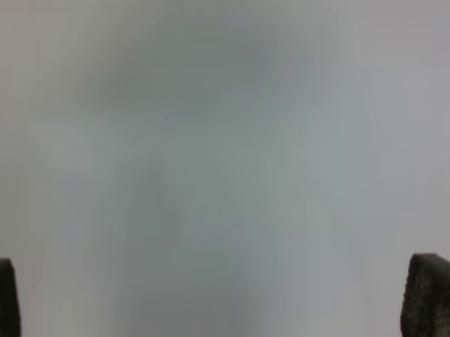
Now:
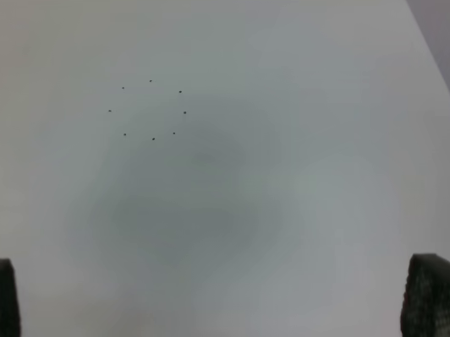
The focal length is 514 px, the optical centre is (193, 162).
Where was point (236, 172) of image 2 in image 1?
[284, 38]
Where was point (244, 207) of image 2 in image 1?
[289, 84]
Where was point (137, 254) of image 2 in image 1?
[159, 132]
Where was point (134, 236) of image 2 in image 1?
[157, 110]
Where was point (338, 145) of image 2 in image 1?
[416, 11]
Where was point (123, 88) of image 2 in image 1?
out of view
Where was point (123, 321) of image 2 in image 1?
[139, 208]
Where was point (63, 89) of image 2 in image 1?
out of view
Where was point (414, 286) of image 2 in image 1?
on the gripper
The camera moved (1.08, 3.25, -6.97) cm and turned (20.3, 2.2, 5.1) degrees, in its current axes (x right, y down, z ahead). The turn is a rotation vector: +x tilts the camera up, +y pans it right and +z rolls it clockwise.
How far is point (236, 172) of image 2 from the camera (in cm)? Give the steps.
Match in image 1: (284, 38)
Lens distortion: small
With the camera's turn undone = (284, 38) rotated by (-20.3, -2.2, -5.1) degrees = (259, 216)
Parallax in y = 216 − 172 = 44 px
Pixels from centre = 216 − 162 = 54 px
Depth = (focal length × move down − pixels from centre × move ahead) ÷ parallax = (514 × 3.25 − 54 × (-6.97)) ÷ 44 = (1670.5 − (-376.38)) ÷ 44 = 2046.88 ÷ 44 = 46.5 cm
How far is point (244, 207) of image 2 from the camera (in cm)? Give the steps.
Match in image 1: (289, 84)
Lens distortion: small
With the camera's turn undone = (289, 84) rotated by (-20.3, -2.2, -5.1) degrees = (270, 260)
Parallax in y = 260 − 207 = 53 px
Pixels from centre = 260 − 162 = 98 px
Depth = (focal length × move down − pixels from centre × move ahead) ÷ parallax = (514 × 3.25 − 98 × (-6.97)) ÷ 53 = (1670.5 − (-683.06)) ÷ 53 = 2353.56 ÷ 53 = 44.4 cm
